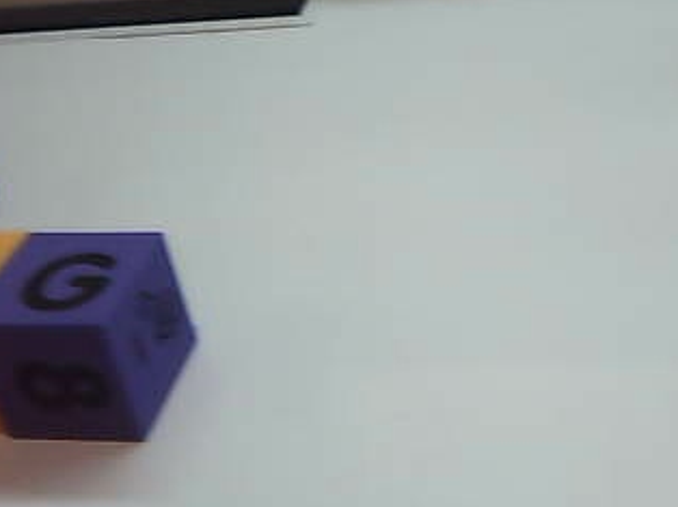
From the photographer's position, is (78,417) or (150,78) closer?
(78,417)

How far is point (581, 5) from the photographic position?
59.1 cm

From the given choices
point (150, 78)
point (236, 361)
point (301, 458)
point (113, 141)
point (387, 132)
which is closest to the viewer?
point (301, 458)

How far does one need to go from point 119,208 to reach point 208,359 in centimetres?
13.0

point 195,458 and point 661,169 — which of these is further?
point 661,169

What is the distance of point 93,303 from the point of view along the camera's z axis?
32.2 centimetres

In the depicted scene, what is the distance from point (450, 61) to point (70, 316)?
304 mm

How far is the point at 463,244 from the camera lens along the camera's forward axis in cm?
40.2

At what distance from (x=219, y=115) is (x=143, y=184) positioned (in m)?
0.072

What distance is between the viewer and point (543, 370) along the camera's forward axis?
13.15 inches

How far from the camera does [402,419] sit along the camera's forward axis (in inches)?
12.87

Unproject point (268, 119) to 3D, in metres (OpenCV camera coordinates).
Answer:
(-0.037, -0.071, 0.525)

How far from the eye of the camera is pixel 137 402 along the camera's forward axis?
33.5 cm

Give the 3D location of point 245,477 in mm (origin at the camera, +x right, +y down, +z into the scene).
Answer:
(-29, 71, 319)

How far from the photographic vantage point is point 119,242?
349 mm

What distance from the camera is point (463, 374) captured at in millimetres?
339

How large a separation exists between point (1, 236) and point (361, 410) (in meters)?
0.144

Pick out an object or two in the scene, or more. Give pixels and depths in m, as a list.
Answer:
- purple block (78,335): 0.317 m
